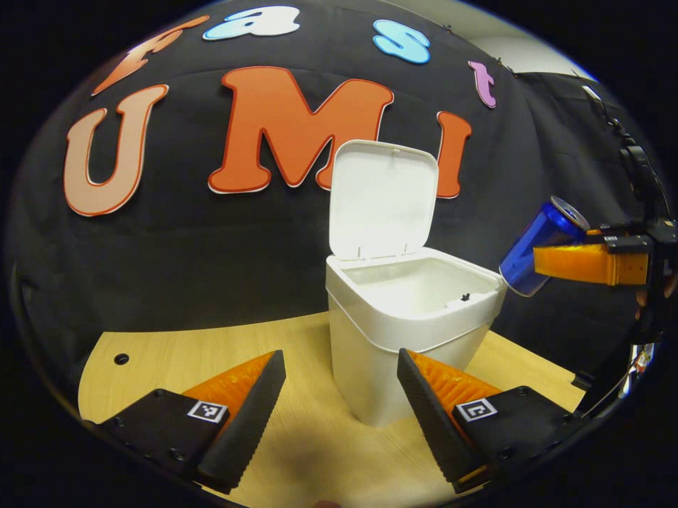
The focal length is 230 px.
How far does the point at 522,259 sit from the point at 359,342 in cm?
21.3

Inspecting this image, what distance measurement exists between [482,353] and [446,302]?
0.845 ft

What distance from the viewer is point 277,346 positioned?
0.483 meters

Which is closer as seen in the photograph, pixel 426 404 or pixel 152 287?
pixel 426 404

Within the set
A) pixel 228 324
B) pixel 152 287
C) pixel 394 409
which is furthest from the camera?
pixel 228 324

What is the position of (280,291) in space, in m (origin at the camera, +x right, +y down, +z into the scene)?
(-0.141, 0.100, 0.520)

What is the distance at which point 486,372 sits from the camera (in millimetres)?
347

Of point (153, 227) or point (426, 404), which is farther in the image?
point (153, 227)

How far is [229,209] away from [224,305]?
257 millimetres

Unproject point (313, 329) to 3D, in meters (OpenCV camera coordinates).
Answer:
(-0.066, 0.226, 0.561)

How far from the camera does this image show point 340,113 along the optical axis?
0.383 meters

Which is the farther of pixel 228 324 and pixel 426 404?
pixel 228 324

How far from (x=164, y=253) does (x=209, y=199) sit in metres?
0.155

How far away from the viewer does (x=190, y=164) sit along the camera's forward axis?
308 mm

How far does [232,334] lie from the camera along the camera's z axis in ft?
1.626

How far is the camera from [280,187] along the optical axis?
1.350ft

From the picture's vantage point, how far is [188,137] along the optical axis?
28.2 centimetres

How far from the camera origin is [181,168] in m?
0.302

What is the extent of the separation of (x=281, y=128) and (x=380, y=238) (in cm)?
29.3

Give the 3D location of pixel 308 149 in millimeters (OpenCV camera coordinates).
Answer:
(-58, -231, 394)

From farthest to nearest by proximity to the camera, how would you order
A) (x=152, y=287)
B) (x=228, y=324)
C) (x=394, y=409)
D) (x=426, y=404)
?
(x=228, y=324), (x=152, y=287), (x=394, y=409), (x=426, y=404)

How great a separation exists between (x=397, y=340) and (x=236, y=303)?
1.391 feet

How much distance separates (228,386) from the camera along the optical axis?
0.283 feet
